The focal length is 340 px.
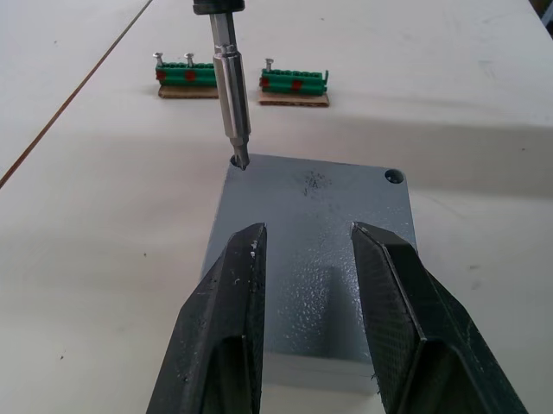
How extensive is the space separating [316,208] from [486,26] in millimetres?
339

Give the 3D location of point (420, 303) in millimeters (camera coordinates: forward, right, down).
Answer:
(63, 27, 18)

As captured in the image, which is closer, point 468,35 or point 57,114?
point 57,114

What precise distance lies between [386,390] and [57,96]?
28.2 centimetres

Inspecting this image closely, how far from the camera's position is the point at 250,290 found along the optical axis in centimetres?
6.6

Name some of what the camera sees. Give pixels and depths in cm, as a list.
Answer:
- lid (320, 216): 12.4 cm

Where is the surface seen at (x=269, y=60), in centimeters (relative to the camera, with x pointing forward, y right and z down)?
(24.1, -0.6, -10.3)

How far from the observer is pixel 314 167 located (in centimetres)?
13.8

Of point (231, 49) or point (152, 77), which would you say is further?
point (152, 77)

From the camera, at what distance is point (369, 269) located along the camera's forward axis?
8.4 centimetres

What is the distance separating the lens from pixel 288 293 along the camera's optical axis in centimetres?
10.7

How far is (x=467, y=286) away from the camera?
168 mm

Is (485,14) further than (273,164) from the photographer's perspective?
Yes

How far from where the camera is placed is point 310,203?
127mm

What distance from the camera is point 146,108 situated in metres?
0.242

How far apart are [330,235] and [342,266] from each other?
0.012m

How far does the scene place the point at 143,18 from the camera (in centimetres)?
31.7

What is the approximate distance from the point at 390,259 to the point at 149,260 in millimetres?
134
